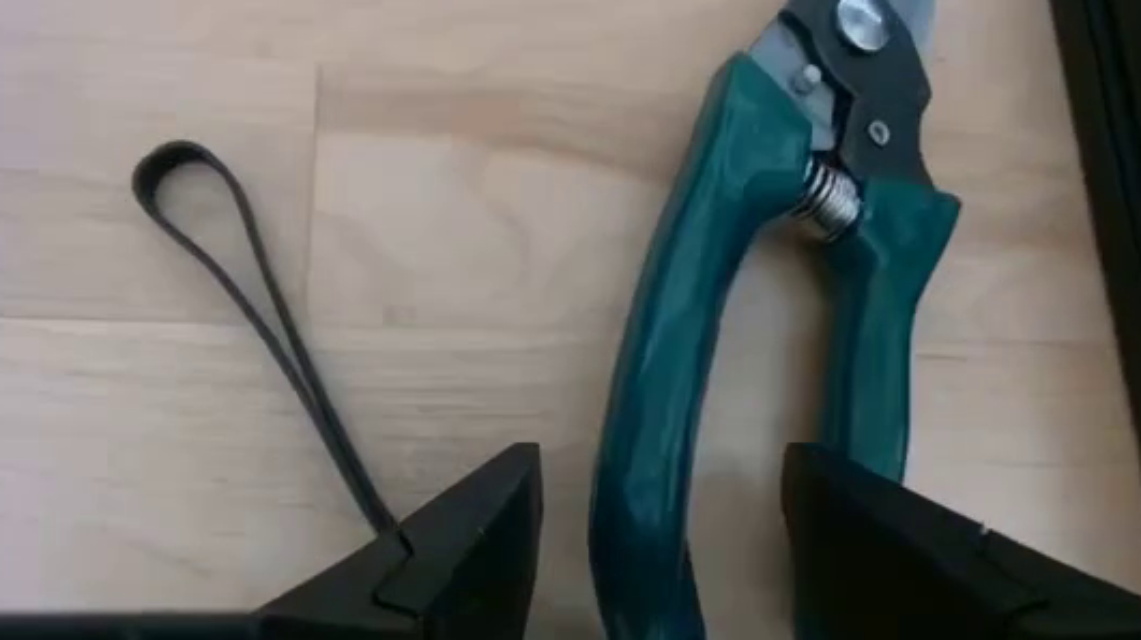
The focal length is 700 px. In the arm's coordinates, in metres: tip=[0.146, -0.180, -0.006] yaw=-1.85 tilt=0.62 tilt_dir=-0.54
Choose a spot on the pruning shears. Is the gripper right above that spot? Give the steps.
Pruning shears: at (684, 316)
Where the gripper would land: (658, 469)
Gap right in the image ≈ 0.001 m
Gap up in the image ≈ 0.022 m
Image right, in the arm's axes = (cos(yaw), sin(yaw)) = (cos(-1.85), sin(-1.85)) = (-0.276, -0.961)
Image up, in the arm's axes = (-sin(yaw), cos(yaw)) = (0.961, -0.276)
Move = gap right × image right + gap up × image up = 0.001 × (-0.276, -0.961) + 0.022 × (0.961, -0.276) = (0.021, -0.007) m
New position = tip + move = (0.146, -0.180) + (0.021, -0.007) = (0.167, -0.187) m
Length of the move = √(0.021² + (-0.007)²) = 0.022 m
Lined up (within 0.02 m)? 0.022 ≥ 0.02, so no
